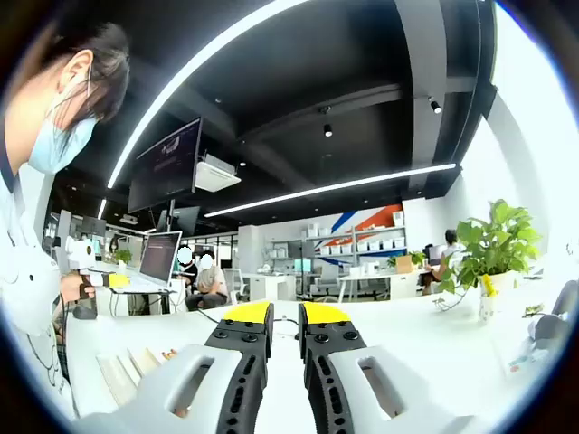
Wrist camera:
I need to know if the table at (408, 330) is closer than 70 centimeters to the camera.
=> Yes.
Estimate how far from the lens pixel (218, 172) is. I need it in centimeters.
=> Somewhere near 305.7 centimeters.
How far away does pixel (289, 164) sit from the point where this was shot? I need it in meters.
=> The camera is 3.600 meters from pixel (289, 164).
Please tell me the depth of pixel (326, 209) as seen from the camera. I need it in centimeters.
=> About 529.2 centimeters.
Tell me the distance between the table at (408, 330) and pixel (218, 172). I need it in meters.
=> About 3.248 meters.
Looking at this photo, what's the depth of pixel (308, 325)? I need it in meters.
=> That's 0.079 meters.
